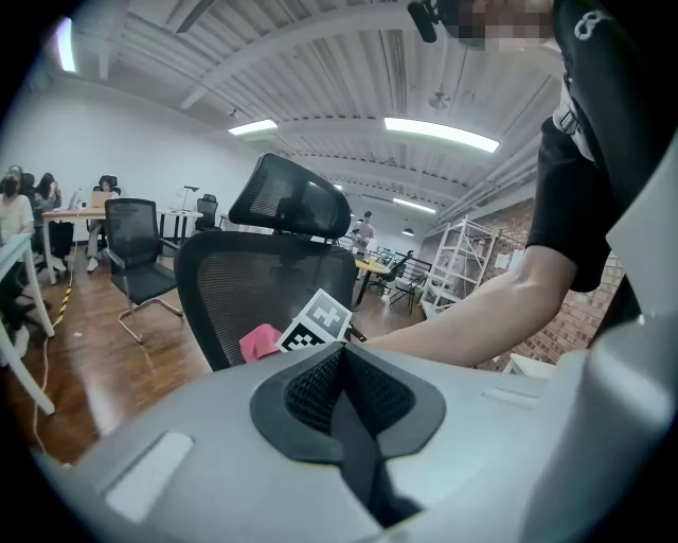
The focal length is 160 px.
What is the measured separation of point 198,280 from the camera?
21.6 centimetres

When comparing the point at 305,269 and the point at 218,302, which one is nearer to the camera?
the point at 218,302

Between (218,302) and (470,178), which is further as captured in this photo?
(470,178)

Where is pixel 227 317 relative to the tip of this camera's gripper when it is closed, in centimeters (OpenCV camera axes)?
(-21.9, 3.8, 14.6)

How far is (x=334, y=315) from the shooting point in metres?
0.221

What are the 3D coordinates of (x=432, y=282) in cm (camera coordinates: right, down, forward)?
(212.8, 32.0, 339.7)

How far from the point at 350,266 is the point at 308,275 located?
18.4 centimetres

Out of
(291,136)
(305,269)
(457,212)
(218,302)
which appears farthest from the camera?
(457,212)

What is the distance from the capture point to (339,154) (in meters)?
3.408

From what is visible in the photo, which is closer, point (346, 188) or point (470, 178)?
point (470, 178)

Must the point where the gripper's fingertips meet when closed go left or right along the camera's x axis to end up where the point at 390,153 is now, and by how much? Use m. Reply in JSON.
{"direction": "right", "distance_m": 0.994}

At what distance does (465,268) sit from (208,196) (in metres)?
5.318

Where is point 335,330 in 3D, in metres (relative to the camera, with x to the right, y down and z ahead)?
(-0.007, 0.082, 0.205)

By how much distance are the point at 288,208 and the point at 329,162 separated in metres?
4.279

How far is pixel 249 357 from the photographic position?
26.3 cm

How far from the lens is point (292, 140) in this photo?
10.279 feet

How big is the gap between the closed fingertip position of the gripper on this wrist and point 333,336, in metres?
0.096

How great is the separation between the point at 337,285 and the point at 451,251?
2.994 meters

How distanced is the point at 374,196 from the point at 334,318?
195.45 inches

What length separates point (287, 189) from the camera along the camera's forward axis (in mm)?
327

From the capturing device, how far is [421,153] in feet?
7.701

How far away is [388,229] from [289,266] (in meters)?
4.798

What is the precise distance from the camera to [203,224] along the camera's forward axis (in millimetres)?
2772

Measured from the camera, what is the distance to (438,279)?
306.2 cm

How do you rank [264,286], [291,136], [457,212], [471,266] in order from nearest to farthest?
[264,286]
[471,266]
[291,136]
[457,212]

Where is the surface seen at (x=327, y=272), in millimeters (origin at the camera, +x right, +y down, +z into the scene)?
(-39, 10, 491)

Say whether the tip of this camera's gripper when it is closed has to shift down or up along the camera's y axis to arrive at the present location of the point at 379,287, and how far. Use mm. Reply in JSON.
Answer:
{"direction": "down", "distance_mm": 390}
